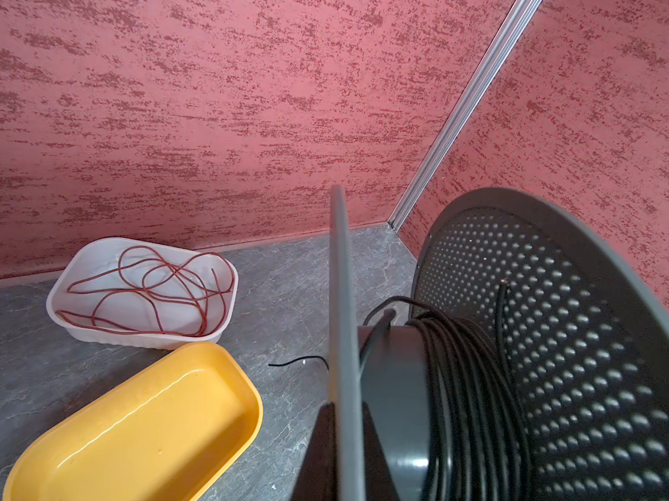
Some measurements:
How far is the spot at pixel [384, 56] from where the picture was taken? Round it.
54 cm
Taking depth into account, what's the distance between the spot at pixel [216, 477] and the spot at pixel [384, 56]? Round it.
65 cm
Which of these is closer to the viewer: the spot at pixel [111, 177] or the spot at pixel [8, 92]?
the spot at pixel [8, 92]
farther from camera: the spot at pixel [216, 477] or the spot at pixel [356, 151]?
the spot at pixel [356, 151]
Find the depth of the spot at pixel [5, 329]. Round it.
44 cm
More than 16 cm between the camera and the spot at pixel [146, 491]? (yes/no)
yes
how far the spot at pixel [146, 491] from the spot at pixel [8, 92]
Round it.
47 cm
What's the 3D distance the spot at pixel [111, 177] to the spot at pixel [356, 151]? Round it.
46 cm
